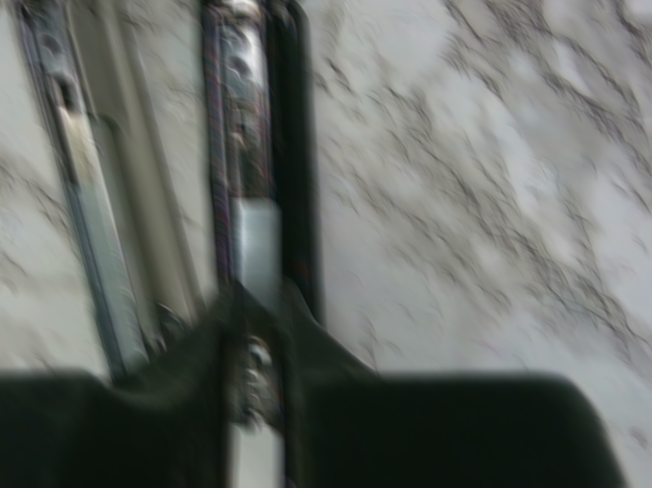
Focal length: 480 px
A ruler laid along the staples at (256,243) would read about 0.030 m.
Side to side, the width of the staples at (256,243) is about 0.012 m.
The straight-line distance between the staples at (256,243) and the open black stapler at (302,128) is 0.047 m.
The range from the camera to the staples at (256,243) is 0.144 m.
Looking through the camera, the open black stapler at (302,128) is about 0.165 m away.
